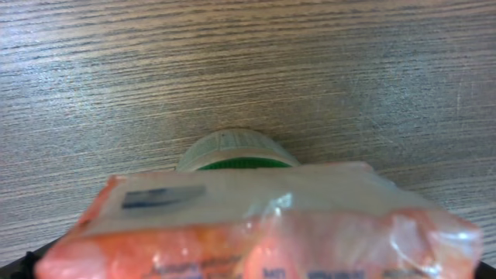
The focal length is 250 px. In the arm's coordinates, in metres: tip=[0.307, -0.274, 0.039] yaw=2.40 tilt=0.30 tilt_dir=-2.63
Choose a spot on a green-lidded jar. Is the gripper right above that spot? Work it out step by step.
Green-lidded jar: pixel (233, 148)
Where the gripper would land: (238, 184)
Error right in the image ≈ -0.005 m
Error up in the image ≈ 0.026 m
Image right, in the arm's axes = (cos(yaw), sin(yaw)) = (cos(2.40), sin(2.40)) = (-0.737, 0.675)
Image up, in the arm's axes = (-sin(yaw), cos(yaw)) = (-0.675, -0.737)
Move = error right × image right + error up × image up = -0.005 × (-0.737, 0.675) + 0.026 × (-0.675, -0.737) = (-0.014, -0.023) m
New position = tip + move = (0.307, -0.274) + (-0.014, -0.023) = (0.293, -0.297) m
Distance to move = √((-0.014)² + (-0.023)²) = 0.027 m
Lined up (within 0.02 m)? 0.027 ≥ 0.02, so no
